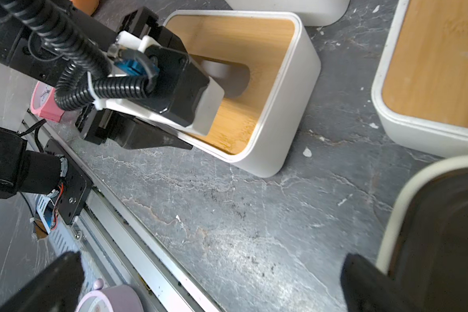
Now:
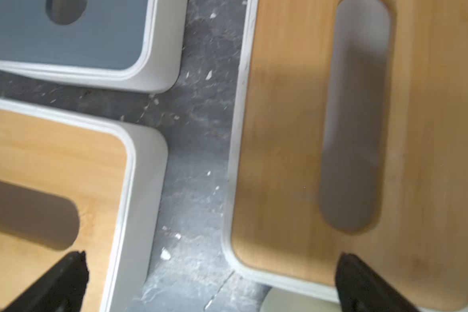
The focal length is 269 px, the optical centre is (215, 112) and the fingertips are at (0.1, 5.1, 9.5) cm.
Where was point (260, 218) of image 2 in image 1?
[416, 75]
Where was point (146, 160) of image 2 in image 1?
[304, 58]
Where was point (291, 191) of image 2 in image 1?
[455, 53]
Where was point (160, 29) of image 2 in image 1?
out of view
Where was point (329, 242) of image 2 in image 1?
out of view
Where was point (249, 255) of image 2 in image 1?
[399, 105]
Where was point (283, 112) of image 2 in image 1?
out of view
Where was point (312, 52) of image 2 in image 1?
out of view
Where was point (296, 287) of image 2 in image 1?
[449, 132]
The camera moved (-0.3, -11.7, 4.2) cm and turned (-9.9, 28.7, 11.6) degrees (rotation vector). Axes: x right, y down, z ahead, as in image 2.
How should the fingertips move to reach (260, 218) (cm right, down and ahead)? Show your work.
Match in image 1: (416, 75)
Lens distortion: small
Without the rotation = (416, 75) rotated by (9.9, -28.7, -11.6) degrees = (245, 15)
Shift in y = 15 - 218 = -203 px
Pixels from centre = 15 - 112 = -97 px
Depth = (focal length * move down - pixels from centre * move ahead) / shift = (269 * (-11.7) - (-97) * 4.2) / (-203) = (-3147.3 - (-407.4)) / (-203) = -2739.9 / (-203) = 13.5 cm
Right of the camera ≈ 2.2 cm
Down from the camera ≈ 5.0 cm
Offset = (right, down, depth) - fingertips = (2.2, 5.0, 13.5) - (0.1, 5.1, 9.5) = (2.1, -0.1, 4.0) cm
Between the fingers? no
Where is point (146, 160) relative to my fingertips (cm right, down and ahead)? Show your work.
Match in image 1: (304, 58)
Lens distortion: small
Without the rotation = (304, 58) rotated by (9.9, -28.7, -11.6) degrees = (149, 5)
Shift in y = 5 - 160 = -155 px
Pixels from centre = 5 - 112 = -107 px
Depth = (focal length * move down - pixels from centre * move ahead) / shift = (269 * (-11.7) - (-107) * 4.2) / (-155) = (-3147.3 - (-449.4)) / (-155) = -2697.9 / (-155) = 17.4 cm
Right of the camera ≈ -4.5 cm
Down from the camera ≈ 2.9 cm
Offset = (right, down, depth) - fingertips = (-4.5, 2.9, 17.4) - (0.1, 5.1, 9.5) = (-4.6, -2.2, 7.9) cm
Between the fingers? no
